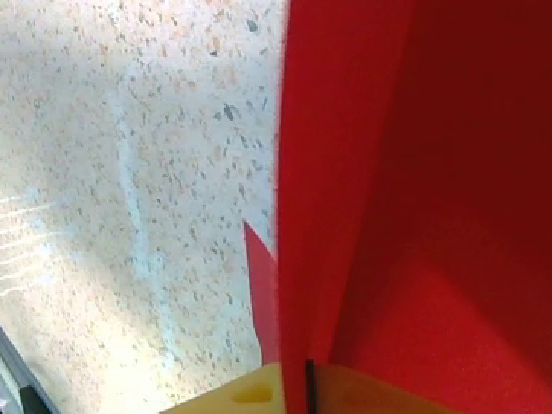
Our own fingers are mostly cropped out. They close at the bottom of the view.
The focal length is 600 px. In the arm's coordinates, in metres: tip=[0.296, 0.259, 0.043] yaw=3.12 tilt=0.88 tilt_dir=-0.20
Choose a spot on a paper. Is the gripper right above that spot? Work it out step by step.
Paper: at (542, 104)
Where the gripper would land: (437, 321)
Gap right in the image ≈ 0.014 m
Gap up in the image ≈ 0.043 m
Image right, in the arm's axes = (cos(yaw), sin(yaw)) = (cos(3.12), sin(3.12)) = (-1.000, 0.022)
Image up, in the arm's axes = (-sin(yaw), cos(yaw)) = (-0.022, -1.000)
Move = gap right * image right + gap up * image up = 0.014 * (-1.000, 0.022) + 0.043 * (-0.022, -1.000) = (-0.015, -0.043) m
New position = tip + move = (0.296, 0.259) + (-0.015, -0.043) = (0.281, 0.216) m
Distance to move = sqrt((-0.015)^2 + (-0.043)^2) = 0.046 m
Lined up (within 0.02 m)? 0.046 >= 0.02, so no
